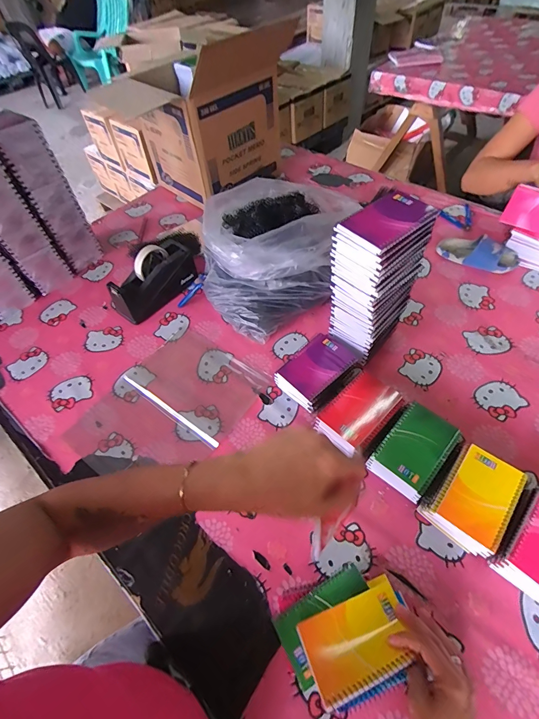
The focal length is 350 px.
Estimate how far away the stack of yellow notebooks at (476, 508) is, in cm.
52.2
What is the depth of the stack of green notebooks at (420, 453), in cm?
57.0
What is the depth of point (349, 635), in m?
0.424
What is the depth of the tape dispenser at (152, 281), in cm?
81.3
